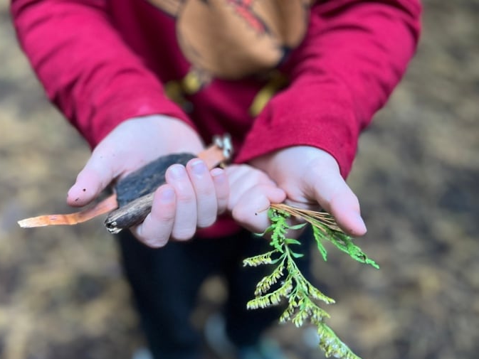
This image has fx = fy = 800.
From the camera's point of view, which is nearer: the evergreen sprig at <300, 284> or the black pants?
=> evergreen sprig
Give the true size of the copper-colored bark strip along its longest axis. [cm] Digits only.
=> 17
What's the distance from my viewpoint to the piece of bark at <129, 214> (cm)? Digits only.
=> 56
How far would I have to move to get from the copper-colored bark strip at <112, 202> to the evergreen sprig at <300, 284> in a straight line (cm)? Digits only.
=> 15
